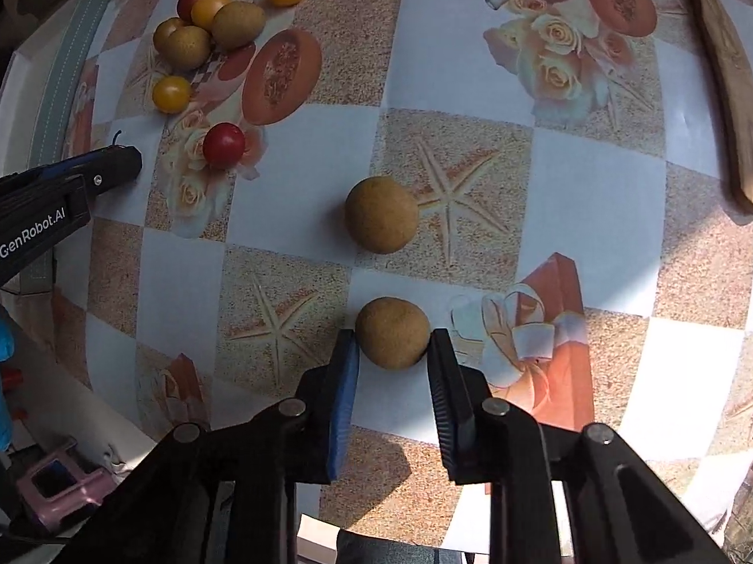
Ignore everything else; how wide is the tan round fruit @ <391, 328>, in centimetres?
Around 2.5 centimetres.
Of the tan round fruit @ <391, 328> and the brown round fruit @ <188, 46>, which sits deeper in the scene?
The brown round fruit.
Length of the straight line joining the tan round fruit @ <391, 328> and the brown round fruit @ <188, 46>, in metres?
Around 0.168 metres.
